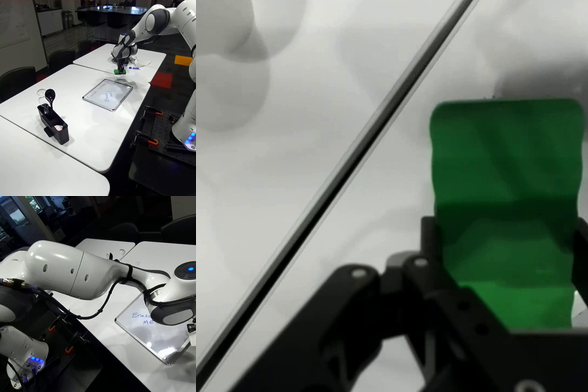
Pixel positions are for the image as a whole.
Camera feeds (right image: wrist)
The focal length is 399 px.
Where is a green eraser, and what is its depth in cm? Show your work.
Location: (506, 163)
Endpoints: (436, 216), (578, 214)
Size in the image = √((578 - 436)² + (216 - 214)²) = 142 px
Actual size ≈ 5.6 cm
Distance from the camera = focal length × actual size / size in the image = 399 × 5.6 / 142 = 15.7 cm
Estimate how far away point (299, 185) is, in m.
0.275
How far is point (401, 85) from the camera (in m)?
0.238
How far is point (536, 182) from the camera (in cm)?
15.4
